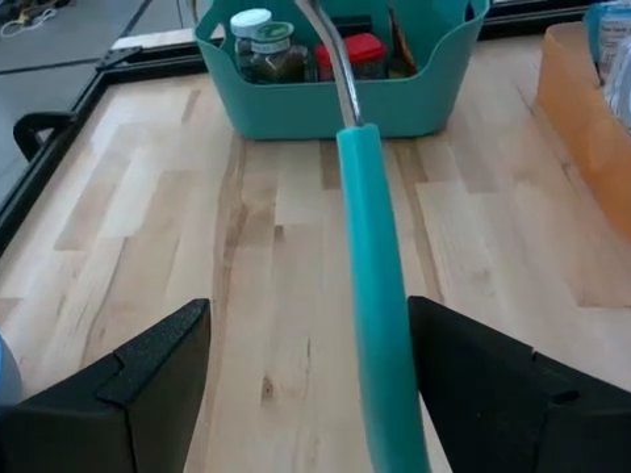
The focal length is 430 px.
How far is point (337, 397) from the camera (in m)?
0.27
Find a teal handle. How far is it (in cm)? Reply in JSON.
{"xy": [384, 339], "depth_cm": 8.5}
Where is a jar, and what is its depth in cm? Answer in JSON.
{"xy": [279, 61], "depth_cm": 42.4}
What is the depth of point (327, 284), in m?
0.33
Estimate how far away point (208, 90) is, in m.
0.59
